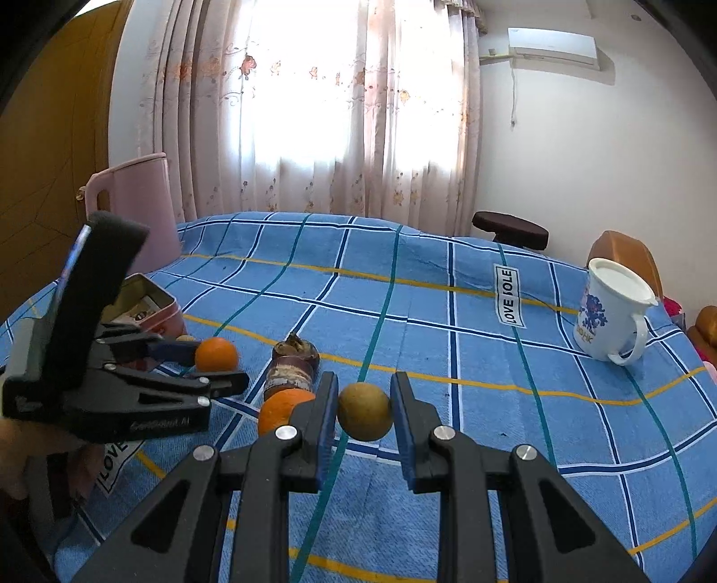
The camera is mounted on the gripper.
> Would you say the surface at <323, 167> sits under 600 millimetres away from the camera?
no
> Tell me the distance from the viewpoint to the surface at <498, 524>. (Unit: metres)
0.112 metres
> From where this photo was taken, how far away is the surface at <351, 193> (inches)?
53.8 inches
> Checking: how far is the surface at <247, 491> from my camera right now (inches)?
2.1 inches
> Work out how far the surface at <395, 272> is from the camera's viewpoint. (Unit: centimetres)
36.1 centimetres
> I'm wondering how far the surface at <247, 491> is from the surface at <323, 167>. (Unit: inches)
55.2 inches
